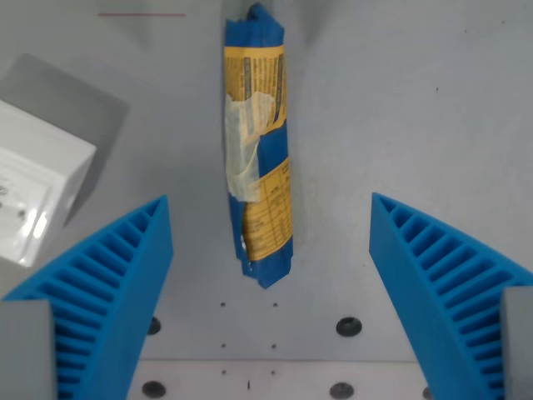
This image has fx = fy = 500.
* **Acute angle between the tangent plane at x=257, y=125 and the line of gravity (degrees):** 60
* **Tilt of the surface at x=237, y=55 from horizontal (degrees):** 52
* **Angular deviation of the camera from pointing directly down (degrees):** 26
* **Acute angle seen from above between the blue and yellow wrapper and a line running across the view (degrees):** 86
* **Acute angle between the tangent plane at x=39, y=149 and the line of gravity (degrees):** 2
